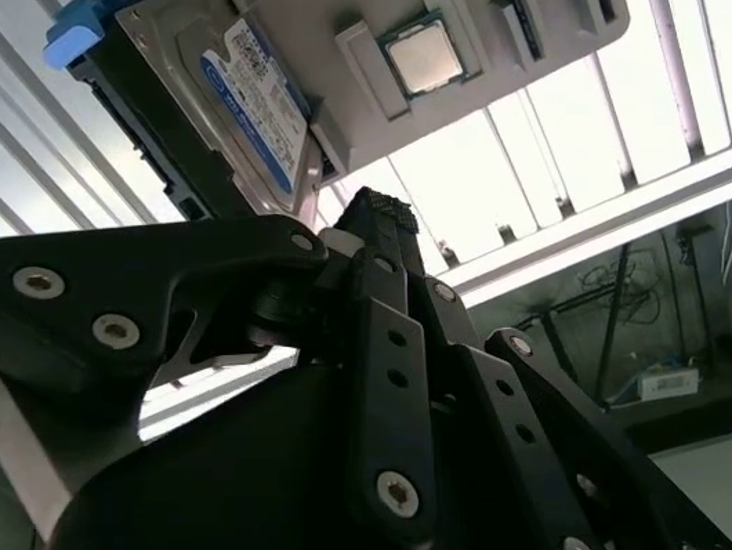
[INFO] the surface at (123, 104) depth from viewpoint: 0.156 m
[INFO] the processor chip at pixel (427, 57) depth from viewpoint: 0.282 m
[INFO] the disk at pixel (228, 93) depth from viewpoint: 0.193 m
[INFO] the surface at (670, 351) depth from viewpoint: 1.527 m
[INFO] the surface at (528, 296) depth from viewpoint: 1.419 m
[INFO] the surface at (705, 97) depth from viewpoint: 0.314 m
